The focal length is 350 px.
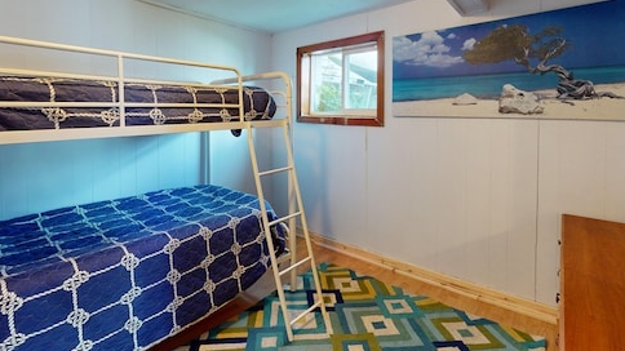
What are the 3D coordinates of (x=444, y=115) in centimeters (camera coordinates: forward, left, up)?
(254, -101, 46)

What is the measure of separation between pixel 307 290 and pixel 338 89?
6.26 feet

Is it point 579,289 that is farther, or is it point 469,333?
point 469,333

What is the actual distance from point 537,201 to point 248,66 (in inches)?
115

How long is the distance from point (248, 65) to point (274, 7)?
85cm

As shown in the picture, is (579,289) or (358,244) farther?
(358,244)

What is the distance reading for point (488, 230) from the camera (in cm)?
241

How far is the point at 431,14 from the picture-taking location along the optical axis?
8.35 feet

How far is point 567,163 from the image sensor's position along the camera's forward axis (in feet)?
6.66

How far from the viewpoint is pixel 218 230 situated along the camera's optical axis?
7.21ft

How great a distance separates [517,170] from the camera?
2.24m

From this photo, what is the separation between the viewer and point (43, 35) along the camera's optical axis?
7.91ft

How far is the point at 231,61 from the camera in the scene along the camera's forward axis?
350cm

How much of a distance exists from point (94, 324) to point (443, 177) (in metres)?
2.32

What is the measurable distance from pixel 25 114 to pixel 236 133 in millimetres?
1310

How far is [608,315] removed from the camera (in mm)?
994

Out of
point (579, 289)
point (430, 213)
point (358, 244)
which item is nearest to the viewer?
point (579, 289)

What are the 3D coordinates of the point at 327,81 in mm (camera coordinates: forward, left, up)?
(3502, -164, 962)

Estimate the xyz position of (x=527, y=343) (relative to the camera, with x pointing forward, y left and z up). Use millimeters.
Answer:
(1957, -1258, -980)

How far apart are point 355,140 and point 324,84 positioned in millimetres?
743

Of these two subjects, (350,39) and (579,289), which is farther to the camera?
(350,39)

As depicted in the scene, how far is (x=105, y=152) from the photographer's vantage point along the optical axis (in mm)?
2751

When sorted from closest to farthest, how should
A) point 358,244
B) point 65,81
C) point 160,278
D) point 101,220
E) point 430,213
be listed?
point 65,81
point 160,278
point 101,220
point 430,213
point 358,244
